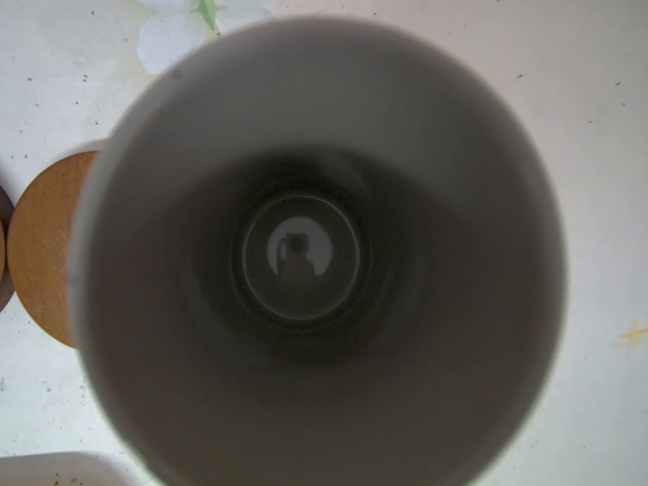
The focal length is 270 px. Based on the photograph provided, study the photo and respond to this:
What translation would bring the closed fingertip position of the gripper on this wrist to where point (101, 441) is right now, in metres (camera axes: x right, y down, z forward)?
(-0.130, 0.063, 0.062)

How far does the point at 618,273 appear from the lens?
213mm

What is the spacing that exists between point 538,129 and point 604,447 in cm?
21.7

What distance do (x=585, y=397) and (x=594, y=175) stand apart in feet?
0.477

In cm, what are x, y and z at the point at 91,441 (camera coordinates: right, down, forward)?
(-14.8, 11.8, 15.1)

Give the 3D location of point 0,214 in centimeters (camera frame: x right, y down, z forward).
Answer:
(-18.1, -1.6, 13.4)

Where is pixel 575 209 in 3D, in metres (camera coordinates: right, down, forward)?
(0.168, -0.020, 0.206)

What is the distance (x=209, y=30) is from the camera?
16.3 cm

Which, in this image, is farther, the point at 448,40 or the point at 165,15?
the point at 448,40

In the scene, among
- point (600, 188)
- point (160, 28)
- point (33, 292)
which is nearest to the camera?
point (33, 292)

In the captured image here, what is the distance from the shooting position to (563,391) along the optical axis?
0.681 feet

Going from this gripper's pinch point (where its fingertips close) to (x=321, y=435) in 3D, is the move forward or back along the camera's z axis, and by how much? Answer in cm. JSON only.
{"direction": "back", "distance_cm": 2.3}

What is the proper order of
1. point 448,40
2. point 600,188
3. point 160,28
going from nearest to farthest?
point 160,28, point 448,40, point 600,188

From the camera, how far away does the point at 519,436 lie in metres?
0.203

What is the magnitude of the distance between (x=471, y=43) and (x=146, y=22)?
0.200 meters

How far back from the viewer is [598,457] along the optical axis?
21.4 centimetres

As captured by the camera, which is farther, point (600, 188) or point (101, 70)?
point (600, 188)

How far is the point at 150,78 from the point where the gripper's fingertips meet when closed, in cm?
18.6

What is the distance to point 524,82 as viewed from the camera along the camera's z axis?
0.198 m

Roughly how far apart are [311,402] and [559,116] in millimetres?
233

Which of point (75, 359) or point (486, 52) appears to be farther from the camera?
point (486, 52)

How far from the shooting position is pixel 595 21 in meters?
0.205

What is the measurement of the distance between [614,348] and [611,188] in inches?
4.13

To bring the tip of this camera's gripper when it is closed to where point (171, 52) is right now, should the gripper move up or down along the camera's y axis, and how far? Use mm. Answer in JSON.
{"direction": "up", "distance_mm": 161}

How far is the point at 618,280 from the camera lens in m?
0.213

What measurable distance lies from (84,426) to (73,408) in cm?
1.3

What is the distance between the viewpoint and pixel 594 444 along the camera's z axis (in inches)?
8.38
